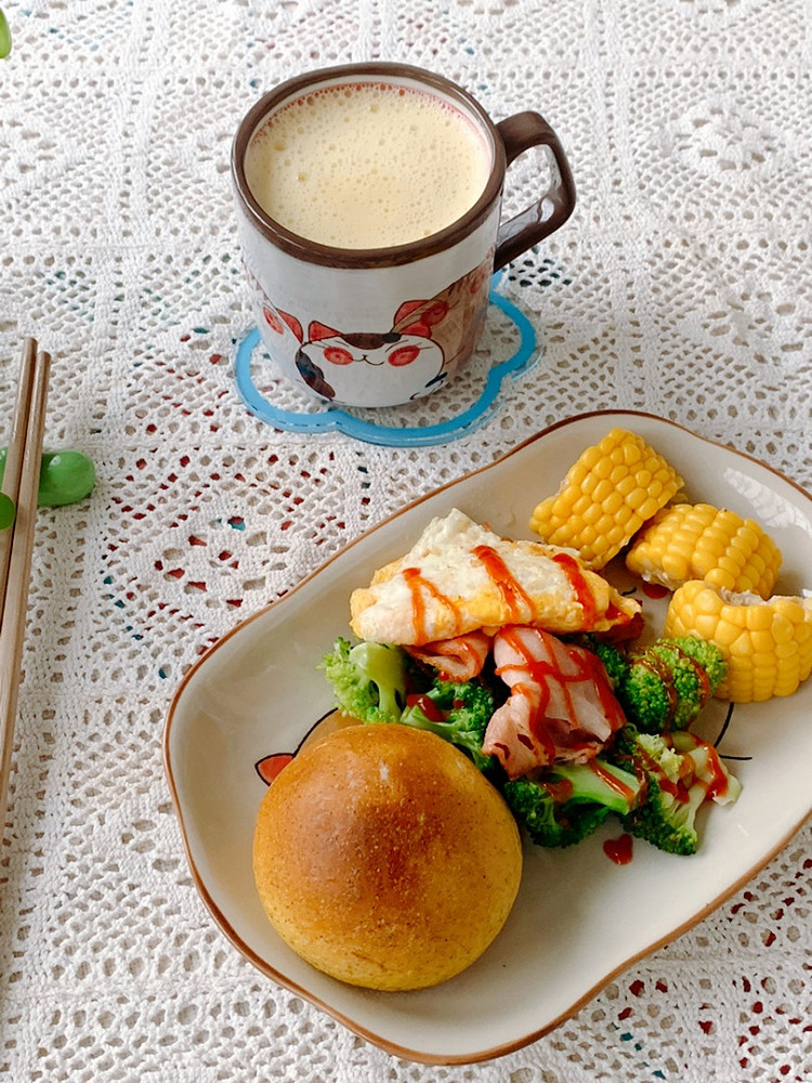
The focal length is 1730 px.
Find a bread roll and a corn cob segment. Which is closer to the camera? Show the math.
Bread roll: at (385, 857), depth ~ 49.0 cm
Corn cob segment: at (705, 550), depth ~ 55.1 cm
Comparison: 49.0 < 55.1
Closer: bread roll
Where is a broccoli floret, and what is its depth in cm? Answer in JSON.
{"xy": [571, 800], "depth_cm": 52.5}
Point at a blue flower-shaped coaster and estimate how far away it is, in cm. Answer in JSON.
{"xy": [389, 417], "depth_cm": 62.0}
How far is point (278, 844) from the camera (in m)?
0.50
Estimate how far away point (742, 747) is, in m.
0.54
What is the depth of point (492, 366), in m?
0.63
